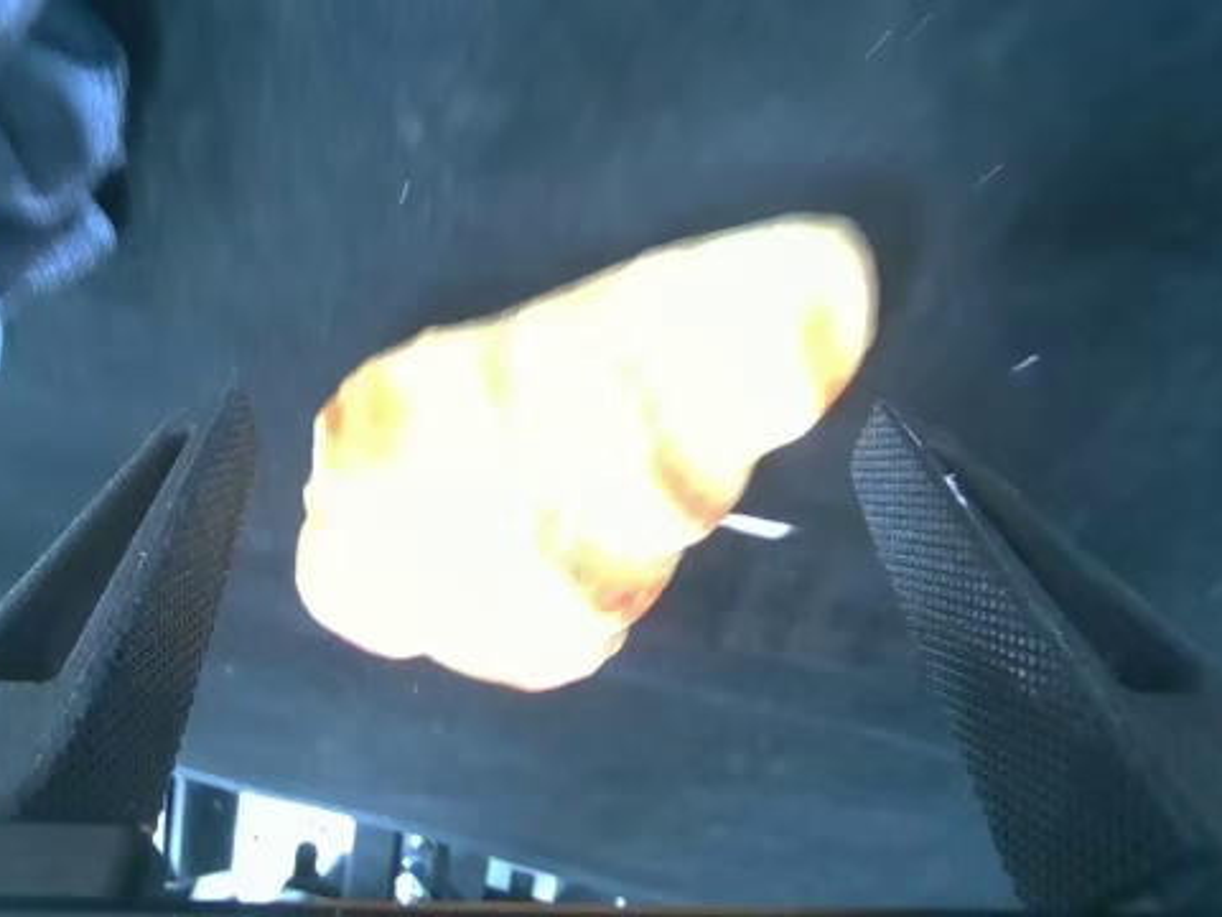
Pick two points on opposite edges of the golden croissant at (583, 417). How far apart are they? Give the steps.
Physical size ≈ 6.7 cm
Endpoints: (541, 298), (649, 605)
Apparent size = √((649 − 541)² + (605 − 298)²) = 325 px
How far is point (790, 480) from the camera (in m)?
0.180
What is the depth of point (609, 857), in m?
0.301
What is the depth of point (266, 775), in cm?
31.9
